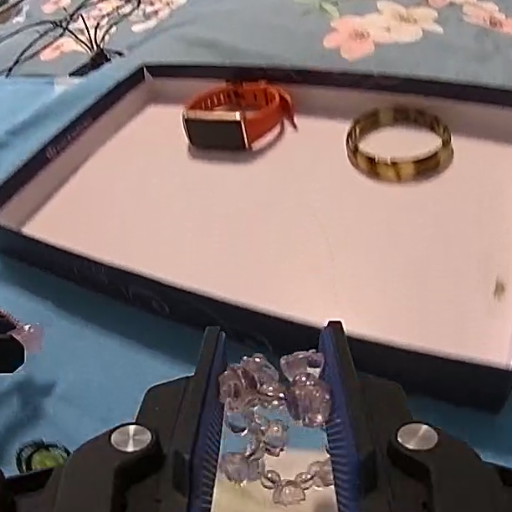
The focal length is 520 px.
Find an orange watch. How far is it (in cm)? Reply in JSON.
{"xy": [227, 118], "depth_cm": 30.8}
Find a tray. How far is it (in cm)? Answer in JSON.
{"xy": [273, 243], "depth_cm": 25.6}
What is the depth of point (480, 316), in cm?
20.1
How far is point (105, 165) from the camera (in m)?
0.34
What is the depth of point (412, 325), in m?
0.20
